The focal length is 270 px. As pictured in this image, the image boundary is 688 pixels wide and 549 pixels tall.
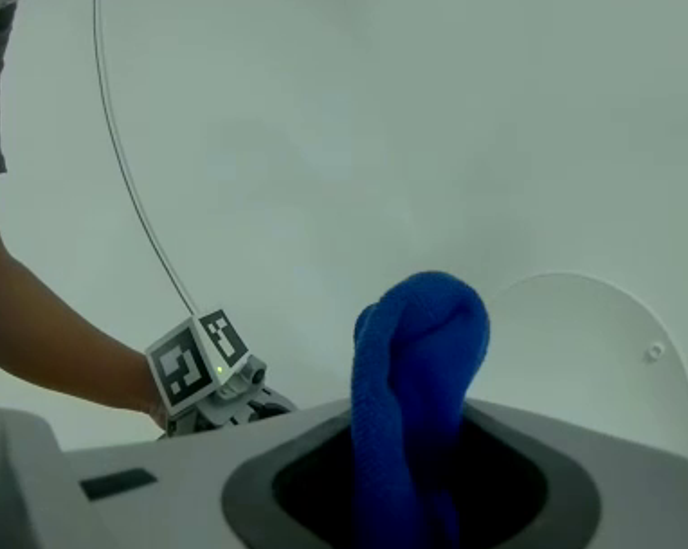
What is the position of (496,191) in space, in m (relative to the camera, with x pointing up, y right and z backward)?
(0.200, 0.356, -0.560)

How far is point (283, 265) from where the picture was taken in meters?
0.720

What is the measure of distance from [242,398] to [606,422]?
422 mm

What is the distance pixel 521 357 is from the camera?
13.05 inches

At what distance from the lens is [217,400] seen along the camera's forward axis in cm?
23.0

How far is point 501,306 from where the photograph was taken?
349mm

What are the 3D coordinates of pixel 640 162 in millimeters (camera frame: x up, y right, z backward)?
(189, 477, -260)

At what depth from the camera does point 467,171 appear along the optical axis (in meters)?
0.617

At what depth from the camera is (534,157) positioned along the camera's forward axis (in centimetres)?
44.7

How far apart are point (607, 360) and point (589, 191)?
340mm

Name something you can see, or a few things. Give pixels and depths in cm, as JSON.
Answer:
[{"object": "bunched cloth", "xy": [409, 418], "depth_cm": 7.8}]

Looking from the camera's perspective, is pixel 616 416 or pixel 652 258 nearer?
pixel 616 416

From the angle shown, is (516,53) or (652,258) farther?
(516,53)

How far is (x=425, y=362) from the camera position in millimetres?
78

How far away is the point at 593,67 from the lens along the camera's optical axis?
0.269 m

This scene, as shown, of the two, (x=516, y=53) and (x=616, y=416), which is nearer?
(x=616, y=416)

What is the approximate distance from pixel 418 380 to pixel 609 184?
21.26 inches

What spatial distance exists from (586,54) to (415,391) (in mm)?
609
